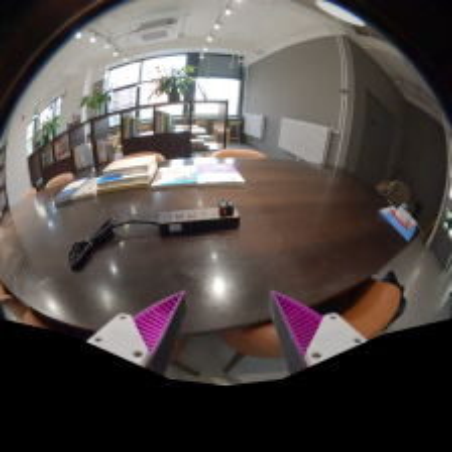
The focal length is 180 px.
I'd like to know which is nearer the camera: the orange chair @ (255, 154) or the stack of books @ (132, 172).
stack of books
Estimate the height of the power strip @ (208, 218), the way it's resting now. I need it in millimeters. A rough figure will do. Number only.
33
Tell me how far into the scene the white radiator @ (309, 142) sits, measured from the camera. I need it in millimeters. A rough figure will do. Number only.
2613
